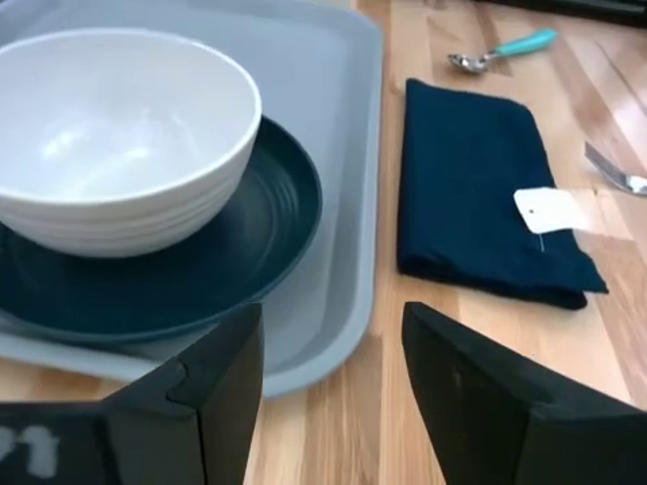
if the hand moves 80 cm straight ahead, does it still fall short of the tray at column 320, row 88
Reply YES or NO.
NO

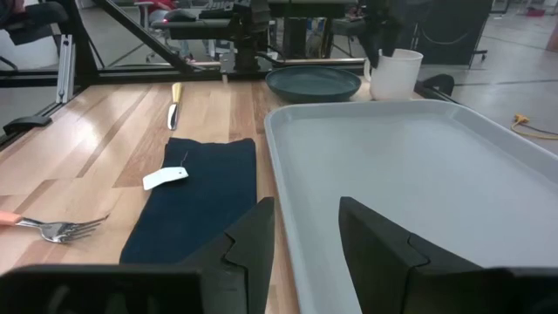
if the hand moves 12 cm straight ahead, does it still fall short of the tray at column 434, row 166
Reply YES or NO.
YES

